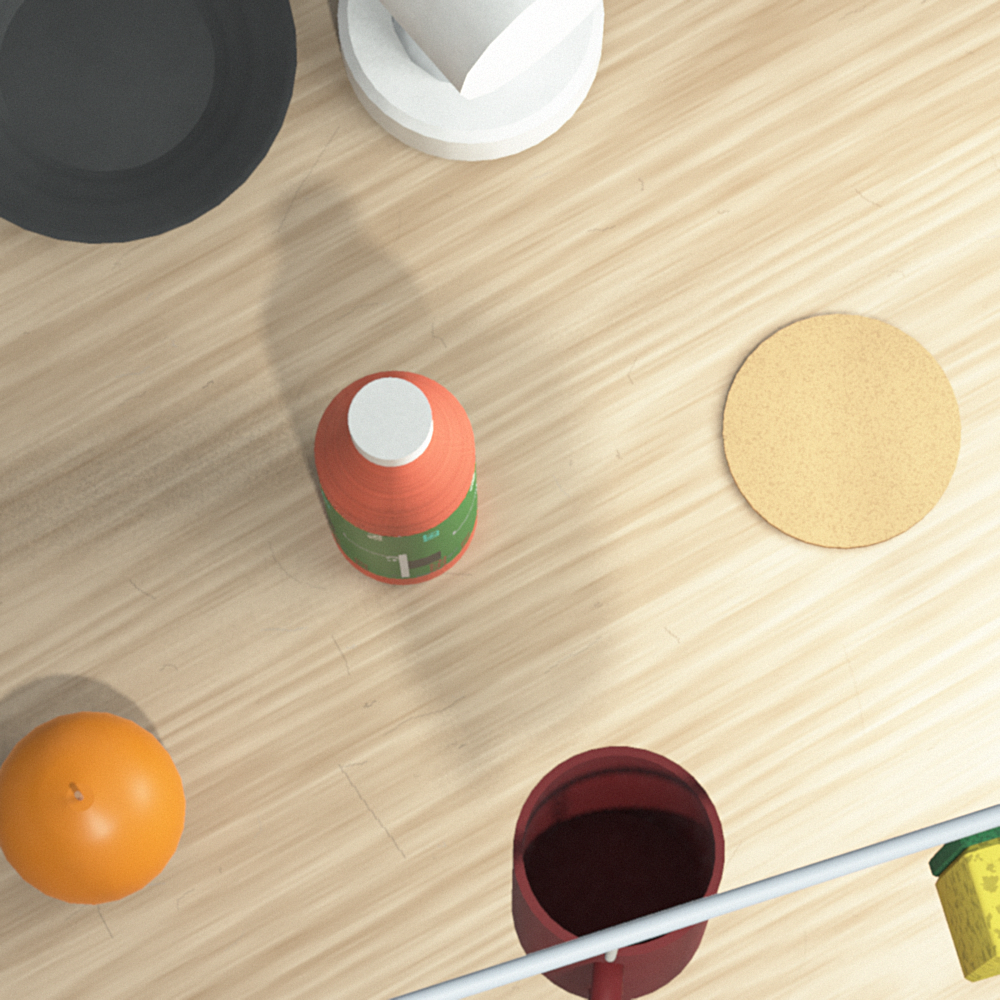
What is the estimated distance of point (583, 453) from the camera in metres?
1.758

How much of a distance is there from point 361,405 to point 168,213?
0.218 m

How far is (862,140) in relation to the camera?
178.2cm

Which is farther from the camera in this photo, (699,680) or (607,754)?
(699,680)

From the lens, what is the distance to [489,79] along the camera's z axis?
1.669 metres

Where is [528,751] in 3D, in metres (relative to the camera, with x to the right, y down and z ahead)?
(0.011, 0.099, 1.737)

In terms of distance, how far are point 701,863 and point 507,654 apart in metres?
0.331

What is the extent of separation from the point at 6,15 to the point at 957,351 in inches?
16.09

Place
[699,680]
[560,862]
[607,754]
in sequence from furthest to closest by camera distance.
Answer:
[699,680] > [560,862] > [607,754]

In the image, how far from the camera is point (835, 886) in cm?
172.6

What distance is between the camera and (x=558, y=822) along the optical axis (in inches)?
56.91

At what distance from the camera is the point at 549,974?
143.7cm

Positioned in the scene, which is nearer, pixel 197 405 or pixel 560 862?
pixel 560 862

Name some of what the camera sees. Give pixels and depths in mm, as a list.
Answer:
- coaster [841, 431]: 1756 mm

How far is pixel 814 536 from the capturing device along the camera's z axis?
1748mm

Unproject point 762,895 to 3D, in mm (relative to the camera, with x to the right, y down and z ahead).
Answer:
(76, 115, 1279)

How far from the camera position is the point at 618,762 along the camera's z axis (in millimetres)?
1370

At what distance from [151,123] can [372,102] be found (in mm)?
94
